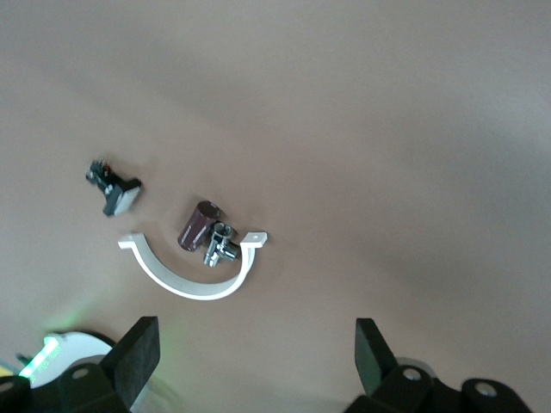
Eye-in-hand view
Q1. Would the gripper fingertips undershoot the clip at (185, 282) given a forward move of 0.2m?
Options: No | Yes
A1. Yes

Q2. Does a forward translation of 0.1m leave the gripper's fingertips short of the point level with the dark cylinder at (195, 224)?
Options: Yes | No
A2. Yes

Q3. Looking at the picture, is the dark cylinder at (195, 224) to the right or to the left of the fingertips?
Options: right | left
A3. left

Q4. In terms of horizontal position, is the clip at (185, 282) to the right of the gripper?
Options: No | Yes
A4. No

